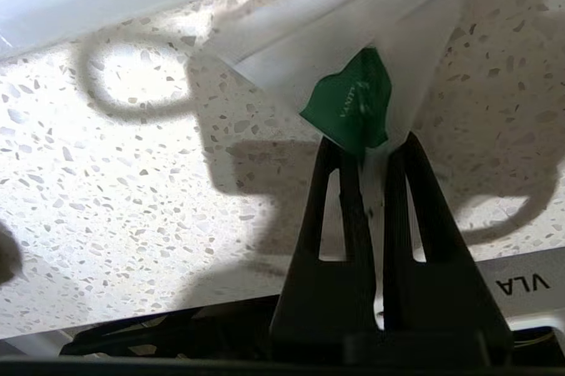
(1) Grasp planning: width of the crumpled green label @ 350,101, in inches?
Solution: 0.9
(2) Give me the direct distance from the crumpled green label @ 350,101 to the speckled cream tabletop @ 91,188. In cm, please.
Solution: 9.9
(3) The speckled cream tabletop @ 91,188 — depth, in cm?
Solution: 14.2
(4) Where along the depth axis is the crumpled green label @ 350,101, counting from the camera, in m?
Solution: 0.109
